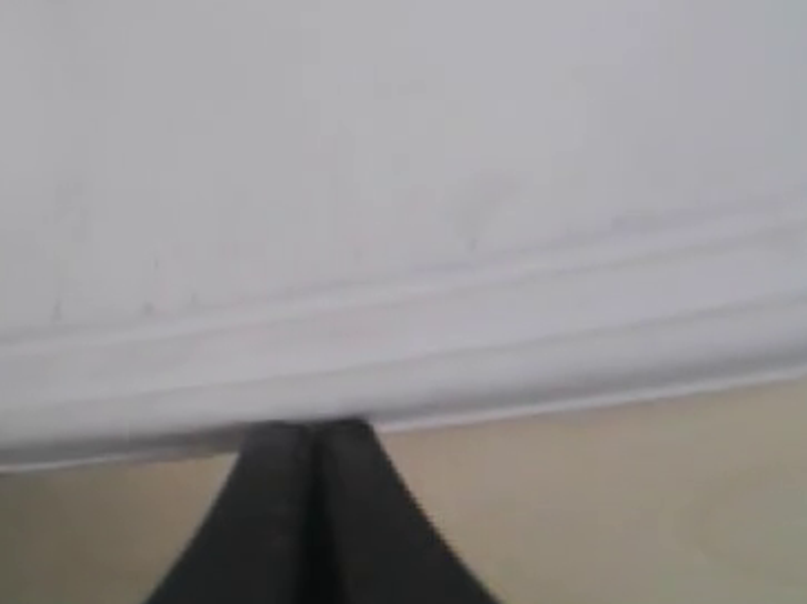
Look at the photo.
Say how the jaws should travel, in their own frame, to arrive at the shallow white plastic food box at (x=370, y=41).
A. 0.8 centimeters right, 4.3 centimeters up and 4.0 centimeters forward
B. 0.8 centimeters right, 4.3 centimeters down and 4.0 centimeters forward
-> A
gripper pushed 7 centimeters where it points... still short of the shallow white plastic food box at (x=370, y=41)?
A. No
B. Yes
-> A
